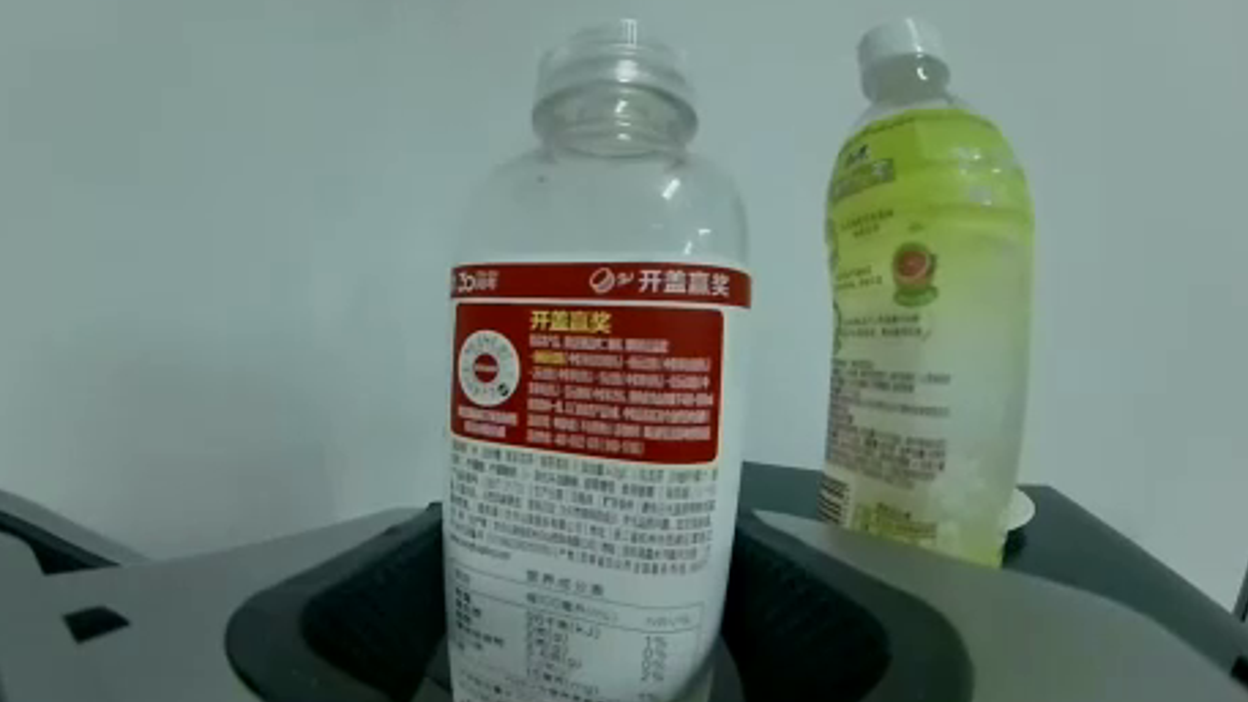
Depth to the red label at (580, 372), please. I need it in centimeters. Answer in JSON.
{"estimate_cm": 6.5}

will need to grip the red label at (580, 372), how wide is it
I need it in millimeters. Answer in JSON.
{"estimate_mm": 29}

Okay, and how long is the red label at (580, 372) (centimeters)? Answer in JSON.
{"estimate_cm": 4.5}

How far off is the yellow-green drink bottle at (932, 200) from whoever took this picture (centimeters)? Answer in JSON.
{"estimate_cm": 8.4}

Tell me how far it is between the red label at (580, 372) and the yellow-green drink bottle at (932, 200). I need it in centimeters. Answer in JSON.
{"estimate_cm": 9.8}

